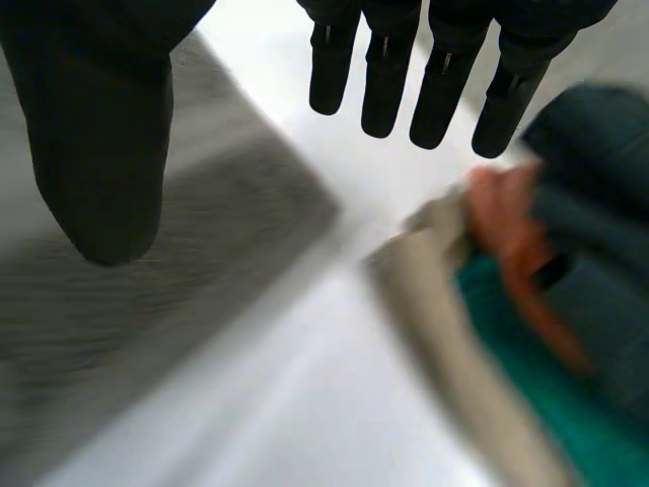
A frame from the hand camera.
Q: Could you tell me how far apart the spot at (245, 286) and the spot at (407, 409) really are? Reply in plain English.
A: From the spot at (245, 286) to the spot at (407, 409) it is 11.3 cm.
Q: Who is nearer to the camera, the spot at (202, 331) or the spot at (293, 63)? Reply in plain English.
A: From the camera's viewpoint, the closer of the spot at (202, 331) and the spot at (293, 63) is the spot at (202, 331).
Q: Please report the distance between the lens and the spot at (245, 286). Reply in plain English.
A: The spot at (245, 286) has a depth from the camera of 19.4 cm.
